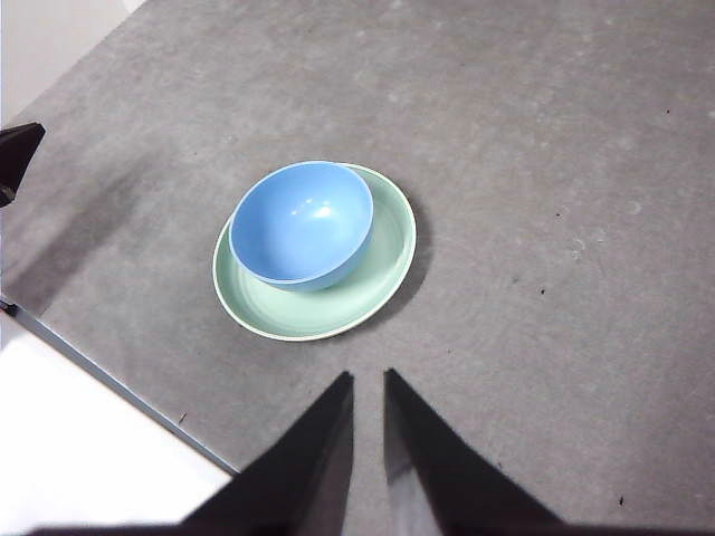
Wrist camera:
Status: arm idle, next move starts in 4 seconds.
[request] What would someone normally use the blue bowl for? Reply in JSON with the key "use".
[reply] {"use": "holding food such as soup or cereal"}
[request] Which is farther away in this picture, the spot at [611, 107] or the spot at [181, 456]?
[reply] the spot at [611, 107]
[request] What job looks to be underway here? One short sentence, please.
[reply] It looks like a bowl is being placed on a plate or picked up from it.
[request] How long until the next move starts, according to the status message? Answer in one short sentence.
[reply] The next move starts in 4 seconds.
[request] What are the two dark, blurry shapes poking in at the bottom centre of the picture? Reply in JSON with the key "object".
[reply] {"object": "gripper fingers"}
